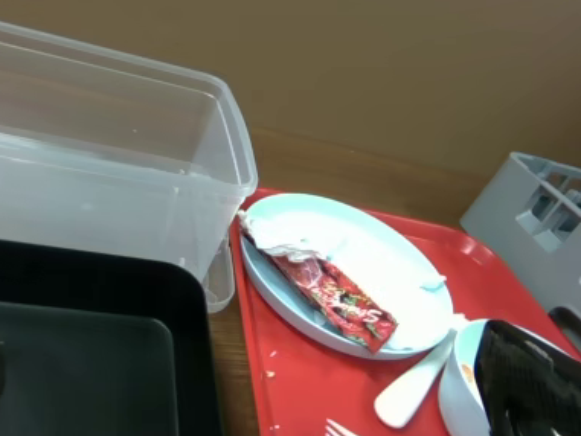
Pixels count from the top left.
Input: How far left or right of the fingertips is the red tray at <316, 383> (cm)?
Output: right by 4.9cm
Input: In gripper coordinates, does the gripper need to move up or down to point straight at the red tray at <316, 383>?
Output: down
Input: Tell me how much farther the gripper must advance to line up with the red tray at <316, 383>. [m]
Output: 0.153m
